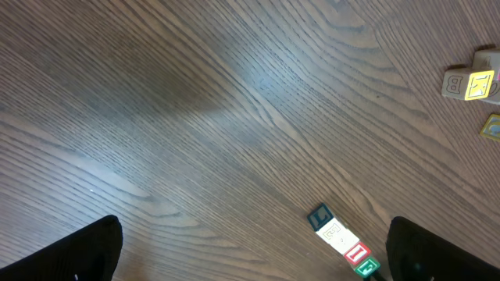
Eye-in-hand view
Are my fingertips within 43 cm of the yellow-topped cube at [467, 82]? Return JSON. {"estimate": true}
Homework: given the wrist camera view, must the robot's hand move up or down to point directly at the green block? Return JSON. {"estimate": "down"}
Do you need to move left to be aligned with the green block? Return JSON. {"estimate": false}
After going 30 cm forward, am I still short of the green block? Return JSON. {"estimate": false}
